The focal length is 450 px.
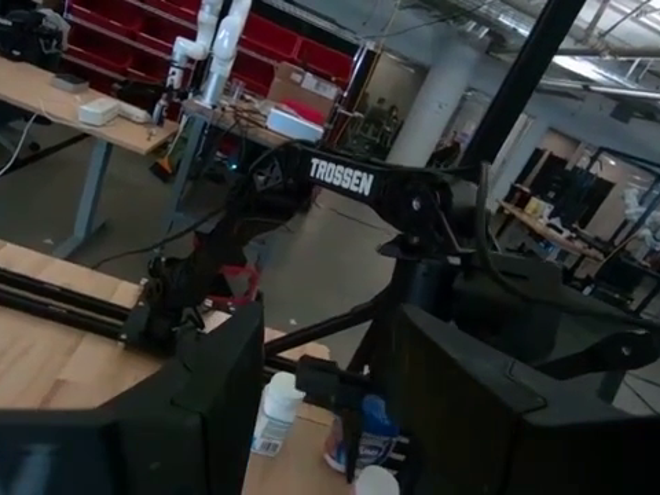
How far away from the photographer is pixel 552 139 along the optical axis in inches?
216.97

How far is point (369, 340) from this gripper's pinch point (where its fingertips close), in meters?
0.711

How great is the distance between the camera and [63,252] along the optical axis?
244.9 cm

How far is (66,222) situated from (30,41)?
4.064ft

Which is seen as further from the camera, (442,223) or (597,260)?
(597,260)

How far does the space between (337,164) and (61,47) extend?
350.9cm

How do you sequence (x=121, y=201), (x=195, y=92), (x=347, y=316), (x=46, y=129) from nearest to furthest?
1. (x=347, y=316)
2. (x=195, y=92)
3. (x=121, y=201)
4. (x=46, y=129)

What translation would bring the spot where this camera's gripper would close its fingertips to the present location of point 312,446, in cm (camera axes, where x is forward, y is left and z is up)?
(42.2, 2.3, -21.9)

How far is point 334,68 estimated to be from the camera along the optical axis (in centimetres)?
437.7

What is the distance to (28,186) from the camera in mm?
3002

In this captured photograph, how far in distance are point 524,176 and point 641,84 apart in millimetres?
1485

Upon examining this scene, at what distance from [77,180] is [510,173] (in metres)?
4.706

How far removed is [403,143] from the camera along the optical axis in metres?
5.718

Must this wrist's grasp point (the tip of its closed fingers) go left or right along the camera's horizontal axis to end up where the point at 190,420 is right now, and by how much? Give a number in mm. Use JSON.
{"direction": "left", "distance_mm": 19}

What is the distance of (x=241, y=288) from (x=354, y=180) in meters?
2.256

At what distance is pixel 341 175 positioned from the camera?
0.451 metres

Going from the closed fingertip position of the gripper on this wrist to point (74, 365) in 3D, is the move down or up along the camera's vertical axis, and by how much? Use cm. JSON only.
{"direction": "down", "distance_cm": 16.5}

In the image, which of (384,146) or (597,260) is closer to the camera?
(597,260)

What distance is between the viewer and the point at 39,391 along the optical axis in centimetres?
59.7

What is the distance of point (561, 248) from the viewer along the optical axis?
14.327 ft

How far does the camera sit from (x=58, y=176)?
331.2cm

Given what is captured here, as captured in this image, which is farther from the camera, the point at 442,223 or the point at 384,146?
the point at 384,146

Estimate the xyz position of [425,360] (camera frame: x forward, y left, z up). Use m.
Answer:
(0.089, -0.019, -0.022)

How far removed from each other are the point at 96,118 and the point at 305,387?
221.2 cm

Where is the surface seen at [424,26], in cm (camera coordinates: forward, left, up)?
(533.0, -109.6, 259.5)

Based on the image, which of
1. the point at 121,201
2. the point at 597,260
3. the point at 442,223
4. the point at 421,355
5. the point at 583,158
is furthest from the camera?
the point at 583,158

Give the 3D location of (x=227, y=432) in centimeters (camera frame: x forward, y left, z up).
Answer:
(6.8, 1.6, -2.9)
